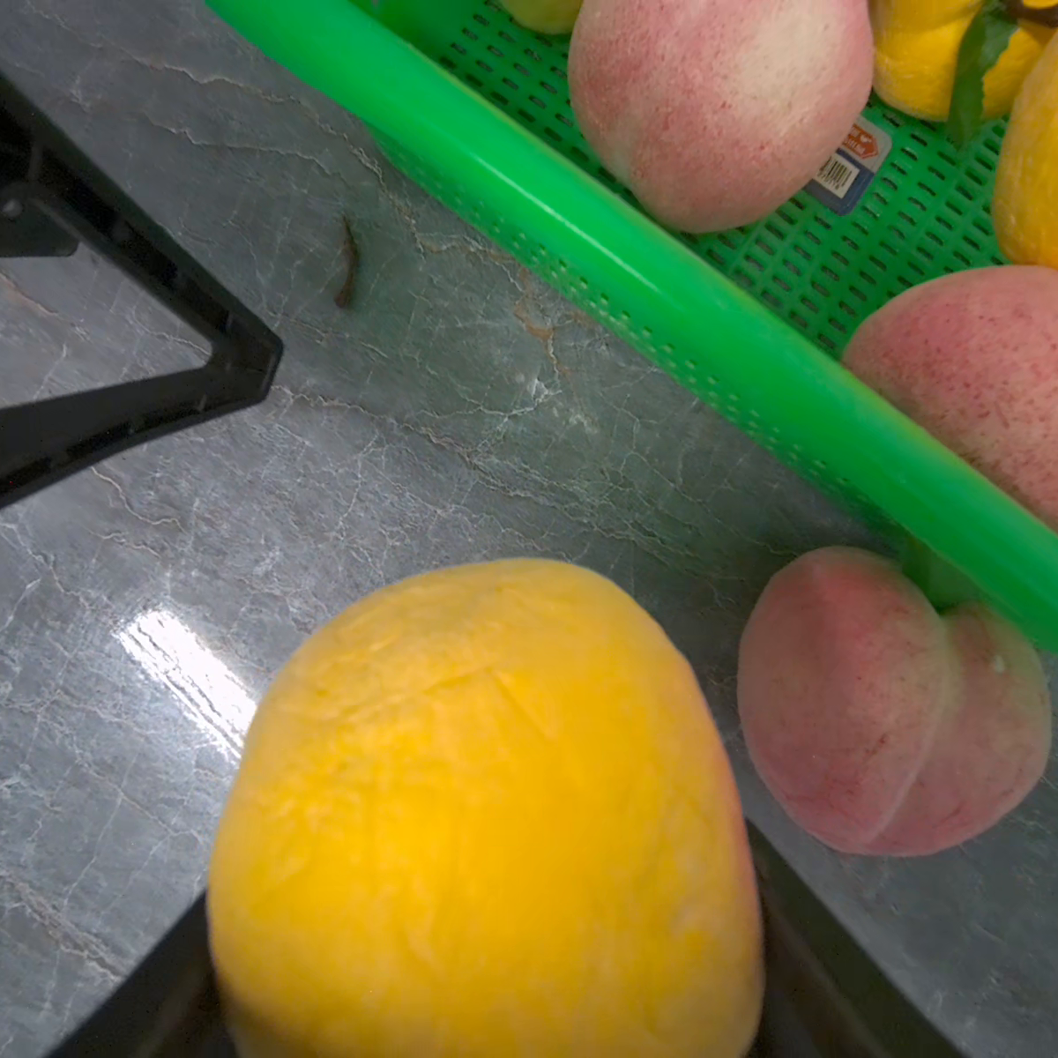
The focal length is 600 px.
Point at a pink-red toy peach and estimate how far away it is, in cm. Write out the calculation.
Pixel: (887, 706)
Endpoints: (826, 844), (937, 610)
Size in the image = √((937 − 826)² + (844 − 610)²) = 259 px
Real size ≈ 6.2 cm
Distance from the camera = focal length × real size ÷ size in the image = 600 × 6.2 ÷ 259 = 14.4 cm
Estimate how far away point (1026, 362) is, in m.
0.138
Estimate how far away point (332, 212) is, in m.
0.216
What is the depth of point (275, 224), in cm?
21.5
